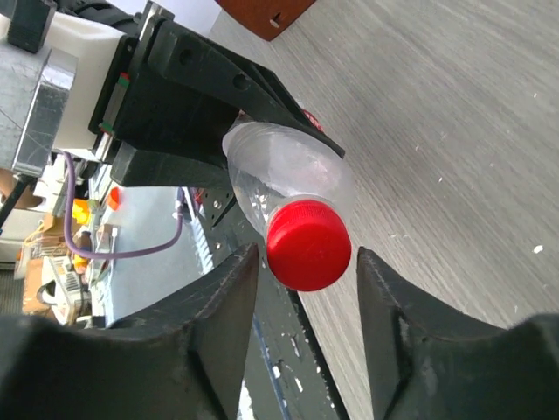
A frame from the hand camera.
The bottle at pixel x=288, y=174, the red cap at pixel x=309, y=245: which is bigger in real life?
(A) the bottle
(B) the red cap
(A) the bottle
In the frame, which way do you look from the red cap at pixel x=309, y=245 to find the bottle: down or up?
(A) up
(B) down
(A) up
